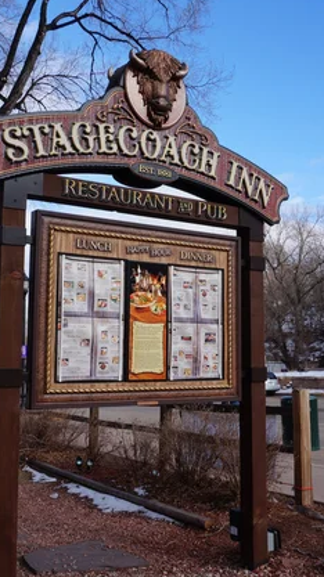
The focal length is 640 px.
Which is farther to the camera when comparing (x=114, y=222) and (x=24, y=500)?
(x=24, y=500)

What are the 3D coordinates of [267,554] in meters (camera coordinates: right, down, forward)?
(0.80, 2.01, 4.88)

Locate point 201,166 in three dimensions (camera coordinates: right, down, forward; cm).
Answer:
(29, -91, 478)

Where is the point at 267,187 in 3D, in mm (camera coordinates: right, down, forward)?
(860, -822, 5225)

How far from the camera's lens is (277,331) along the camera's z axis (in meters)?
54.8

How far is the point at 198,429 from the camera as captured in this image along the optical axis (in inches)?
271

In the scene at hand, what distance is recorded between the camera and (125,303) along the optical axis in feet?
14.4

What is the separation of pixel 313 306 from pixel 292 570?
5833 cm

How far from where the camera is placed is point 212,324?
489 cm

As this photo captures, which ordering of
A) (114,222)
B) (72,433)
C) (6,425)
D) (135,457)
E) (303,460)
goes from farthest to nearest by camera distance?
(72,433)
(135,457)
(303,460)
(114,222)
(6,425)

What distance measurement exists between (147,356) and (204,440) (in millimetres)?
2487

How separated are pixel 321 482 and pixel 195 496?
214 cm

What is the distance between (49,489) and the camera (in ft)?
25.1

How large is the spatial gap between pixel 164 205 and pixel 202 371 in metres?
1.26

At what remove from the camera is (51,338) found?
13.0 feet

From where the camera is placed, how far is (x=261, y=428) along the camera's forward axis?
16.2 feet

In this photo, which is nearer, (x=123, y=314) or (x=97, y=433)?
(x=123, y=314)

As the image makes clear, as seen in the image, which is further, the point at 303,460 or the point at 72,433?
the point at 72,433

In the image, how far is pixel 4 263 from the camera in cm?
368

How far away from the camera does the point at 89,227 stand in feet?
13.8

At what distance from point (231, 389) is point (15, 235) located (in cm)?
211

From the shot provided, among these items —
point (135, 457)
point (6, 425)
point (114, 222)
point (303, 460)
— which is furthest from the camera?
point (135, 457)

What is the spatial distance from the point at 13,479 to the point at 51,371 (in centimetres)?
67
